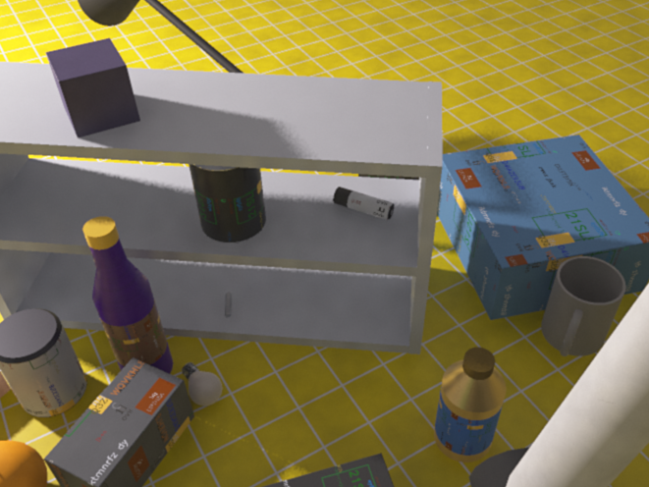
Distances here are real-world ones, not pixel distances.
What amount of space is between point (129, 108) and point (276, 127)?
147 mm

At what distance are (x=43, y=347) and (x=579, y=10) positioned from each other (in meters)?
1.333

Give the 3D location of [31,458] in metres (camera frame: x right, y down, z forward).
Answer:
(-0.289, 0.212, 0.681)

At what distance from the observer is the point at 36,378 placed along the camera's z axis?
0.730 m

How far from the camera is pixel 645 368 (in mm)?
395

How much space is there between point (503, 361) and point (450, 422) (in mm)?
162

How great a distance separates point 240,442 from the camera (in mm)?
751

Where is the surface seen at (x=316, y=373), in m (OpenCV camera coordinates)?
(-0.009, 0.156, 0.814)

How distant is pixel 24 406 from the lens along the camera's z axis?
0.775m

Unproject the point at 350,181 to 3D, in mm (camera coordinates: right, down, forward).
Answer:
(32, -77, 837)

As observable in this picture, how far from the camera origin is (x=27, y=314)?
749 millimetres

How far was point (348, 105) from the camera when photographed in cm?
71.0

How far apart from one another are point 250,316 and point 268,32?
2.629 ft

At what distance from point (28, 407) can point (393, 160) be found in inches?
19.34

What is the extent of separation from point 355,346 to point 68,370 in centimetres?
33.1

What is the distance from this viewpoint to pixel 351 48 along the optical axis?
1.395 m

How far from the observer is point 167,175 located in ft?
2.803

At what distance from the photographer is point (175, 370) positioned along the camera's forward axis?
82.4 cm
